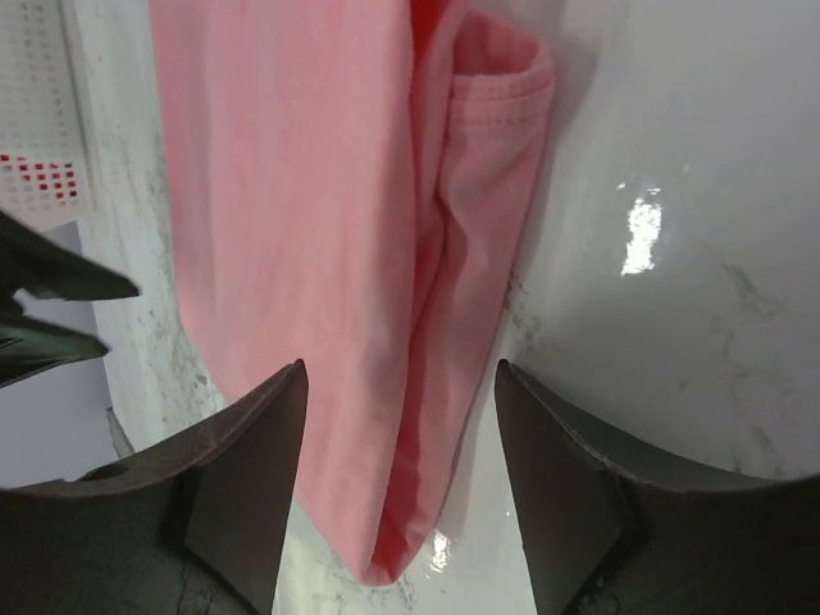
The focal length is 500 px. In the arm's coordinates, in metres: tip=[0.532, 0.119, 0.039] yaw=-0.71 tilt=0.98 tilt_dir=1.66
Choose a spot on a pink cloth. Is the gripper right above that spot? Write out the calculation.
Pink cloth: pixel (354, 141)
Where the gripper would land: (411, 374)
Error right in the image ≈ -0.012 m
Error up in the image ≈ 0.068 m
Image right, in the arm's axes = (cos(yaw), sin(yaw)) = (cos(-0.71), sin(-0.71)) = (0.758, -0.652)
Image up, in the arm's axes = (-sin(yaw), cos(yaw)) = (0.652, 0.758)
Move = error right × image right + error up × image up = -0.012 × (0.758, -0.652) + 0.068 × (0.652, 0.758) = (0.035, 0.059) m
Goal = tip + move = (0.532, 0.119) + (0.035, 0.059) = (0.567, 0.178) m
Distance to move = √(0.035² + 0.059²) = 0.069 m
Lined up (within 0.02 m)? 0.069 ≥ 0.02, so no
